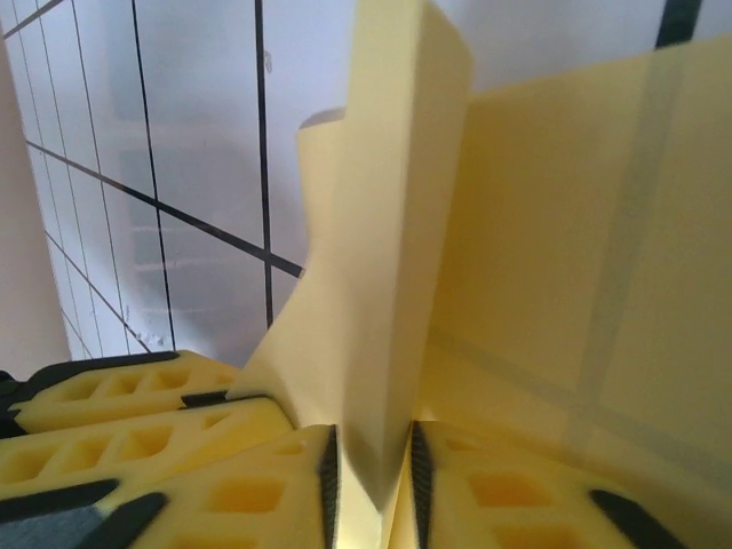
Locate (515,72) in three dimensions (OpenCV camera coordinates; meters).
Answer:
(0.024, -0.033, 0.071)

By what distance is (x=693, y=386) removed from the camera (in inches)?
2.44

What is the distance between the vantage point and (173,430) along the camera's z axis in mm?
99

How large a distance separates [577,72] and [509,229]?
0.084ft

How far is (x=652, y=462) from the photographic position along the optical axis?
0.068m

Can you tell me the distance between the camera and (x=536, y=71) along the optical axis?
6.9 centimetres

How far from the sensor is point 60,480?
0.087 metres

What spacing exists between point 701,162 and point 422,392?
6.8 cm

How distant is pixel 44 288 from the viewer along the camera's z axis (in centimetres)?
56.8

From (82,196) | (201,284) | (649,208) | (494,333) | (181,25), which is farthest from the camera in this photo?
(82,196)

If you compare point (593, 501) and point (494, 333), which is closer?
point (593, 501)

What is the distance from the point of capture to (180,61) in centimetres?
16.1

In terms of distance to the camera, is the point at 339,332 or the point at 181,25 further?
the point at 181,25

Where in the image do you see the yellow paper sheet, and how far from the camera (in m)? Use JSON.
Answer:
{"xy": [389, 229], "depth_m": 0.096}

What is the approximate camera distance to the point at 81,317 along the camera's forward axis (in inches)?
17.81

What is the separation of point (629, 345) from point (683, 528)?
0.028 metres

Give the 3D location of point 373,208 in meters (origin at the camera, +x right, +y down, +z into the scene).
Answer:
(0.002, -0.016, 0.100)

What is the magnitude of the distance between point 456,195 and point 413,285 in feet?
0.070
